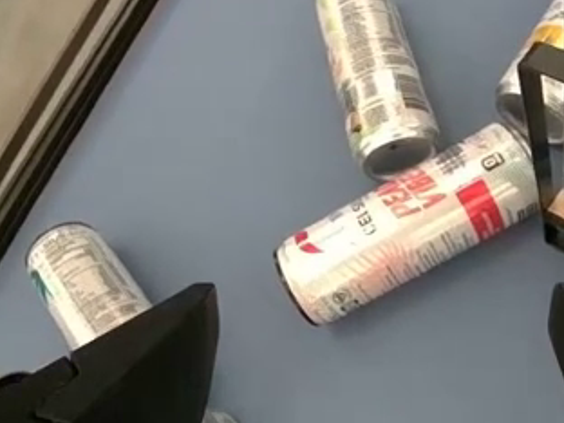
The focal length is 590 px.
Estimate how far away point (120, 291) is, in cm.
37.7
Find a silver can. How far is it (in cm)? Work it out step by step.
Position in the image: (391, 127)
Opposite edges: (336, 81), (413, 55)
Span in the image = sqrt((413 - 336)^2 + (81 - 55)^2) = 81 px
Actual span: about 5.3 cm
Distance = focal length * actual span / span in the image = 590 * 5.3 / 81 = 38.6 cm
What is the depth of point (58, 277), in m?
0.378
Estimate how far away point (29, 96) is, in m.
2.052
